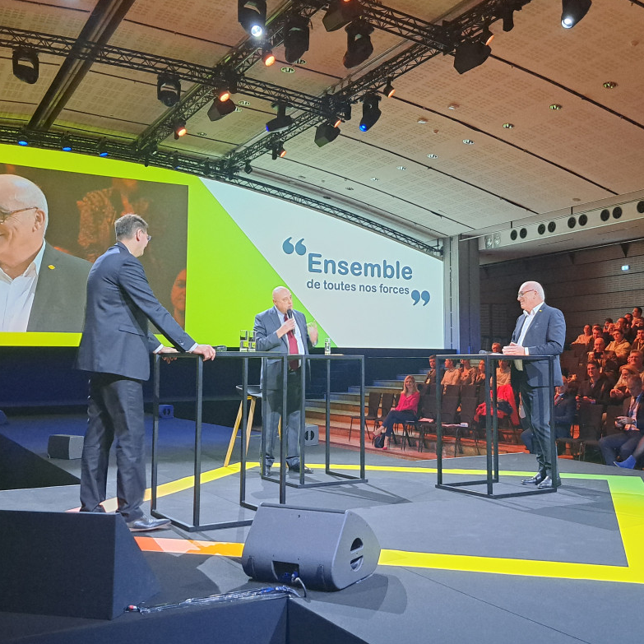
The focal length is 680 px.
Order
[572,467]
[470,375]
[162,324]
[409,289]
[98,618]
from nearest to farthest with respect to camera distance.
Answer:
[98,618] < [162,324] < [572,467] < [470,375] < [409,289]

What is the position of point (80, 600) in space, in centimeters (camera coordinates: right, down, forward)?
(-69, 80, 198)

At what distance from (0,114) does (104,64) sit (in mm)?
2428

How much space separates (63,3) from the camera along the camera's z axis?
7.43 meters

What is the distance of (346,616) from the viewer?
2008mm

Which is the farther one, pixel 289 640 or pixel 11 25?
pixel 11 25

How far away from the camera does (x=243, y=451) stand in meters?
3.58

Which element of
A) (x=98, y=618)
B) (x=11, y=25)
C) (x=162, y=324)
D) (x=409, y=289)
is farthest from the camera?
(x=409, y=289)

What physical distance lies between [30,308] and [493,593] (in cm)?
956

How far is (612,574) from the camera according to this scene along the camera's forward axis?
2.44 metres

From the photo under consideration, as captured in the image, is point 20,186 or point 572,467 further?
point 20,186

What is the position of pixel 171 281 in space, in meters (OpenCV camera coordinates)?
(-2.50, -0.67, 11.34)

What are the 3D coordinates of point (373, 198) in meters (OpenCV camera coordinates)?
(1.03, -2.45, 13.30)

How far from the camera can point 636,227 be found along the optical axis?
1227 cm

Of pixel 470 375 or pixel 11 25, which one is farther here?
pixel 470 375

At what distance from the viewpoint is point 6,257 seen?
10151 mm

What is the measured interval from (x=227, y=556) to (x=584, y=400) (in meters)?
6.26

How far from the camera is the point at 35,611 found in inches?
81.1

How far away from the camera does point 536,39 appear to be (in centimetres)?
765

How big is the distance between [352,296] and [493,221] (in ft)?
10.7

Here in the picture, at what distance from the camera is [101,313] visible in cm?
321

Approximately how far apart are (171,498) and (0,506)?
0.89m

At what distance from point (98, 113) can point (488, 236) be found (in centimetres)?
830
